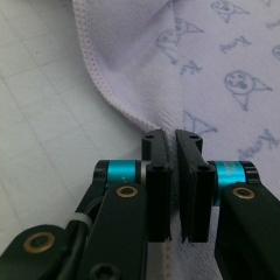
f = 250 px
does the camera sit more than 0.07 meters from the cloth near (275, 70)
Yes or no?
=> yes
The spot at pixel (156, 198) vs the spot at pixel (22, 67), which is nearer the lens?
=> the spot at pixel (156, 198)
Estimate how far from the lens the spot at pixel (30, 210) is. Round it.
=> about 0.10 meters
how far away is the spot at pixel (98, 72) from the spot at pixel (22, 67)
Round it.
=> about 0.05 meters
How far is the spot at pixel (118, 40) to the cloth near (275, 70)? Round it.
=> about 0.11 meters
